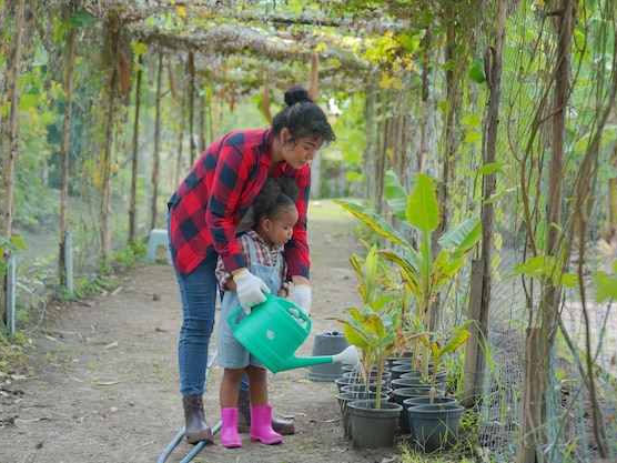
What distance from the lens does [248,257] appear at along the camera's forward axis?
3868mm

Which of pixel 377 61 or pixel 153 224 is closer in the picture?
pixel 377 61

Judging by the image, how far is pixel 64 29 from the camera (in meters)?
7.39

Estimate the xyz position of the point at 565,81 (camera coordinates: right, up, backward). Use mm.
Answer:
(853, 497, -2761)

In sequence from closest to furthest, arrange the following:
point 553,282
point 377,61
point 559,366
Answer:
point 553,282 → point 559,366 → point 377,61

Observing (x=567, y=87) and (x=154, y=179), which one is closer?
(x=567, y=87)

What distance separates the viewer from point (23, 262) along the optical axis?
721cm

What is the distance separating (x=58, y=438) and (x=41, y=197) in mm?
5426

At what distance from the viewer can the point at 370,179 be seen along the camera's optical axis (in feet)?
53.4

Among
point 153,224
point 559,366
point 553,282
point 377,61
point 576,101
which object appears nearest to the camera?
point 553,282

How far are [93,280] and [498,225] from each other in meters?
5.56

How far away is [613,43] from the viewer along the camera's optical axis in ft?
8.66

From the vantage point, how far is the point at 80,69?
324 inches

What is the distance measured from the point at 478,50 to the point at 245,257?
1.69 metres

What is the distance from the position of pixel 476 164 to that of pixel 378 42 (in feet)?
13.9

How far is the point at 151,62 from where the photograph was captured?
11.1 m

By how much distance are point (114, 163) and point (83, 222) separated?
130 centimetres

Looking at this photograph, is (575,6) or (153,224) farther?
(153,224)

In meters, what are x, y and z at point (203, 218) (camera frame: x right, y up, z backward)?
(-0.49, 0.06, -3.91)

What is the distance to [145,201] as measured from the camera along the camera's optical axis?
19.4m

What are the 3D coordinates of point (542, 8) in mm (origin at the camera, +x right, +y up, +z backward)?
(953, 910, -3393)

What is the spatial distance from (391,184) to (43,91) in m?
4.38

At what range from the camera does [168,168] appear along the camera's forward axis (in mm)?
19206
